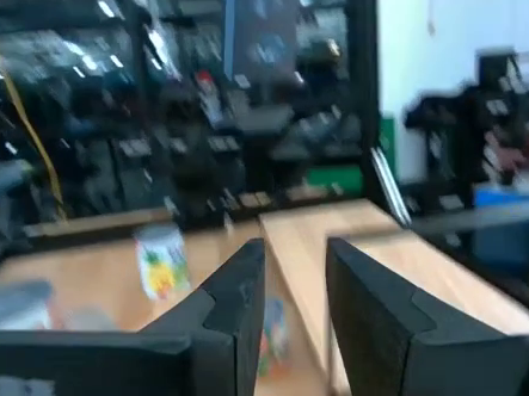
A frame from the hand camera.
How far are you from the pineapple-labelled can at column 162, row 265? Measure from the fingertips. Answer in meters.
about 0.442 m
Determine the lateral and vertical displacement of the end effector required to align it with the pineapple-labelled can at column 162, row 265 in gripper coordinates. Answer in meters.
0.139 m left and 0.224 m down
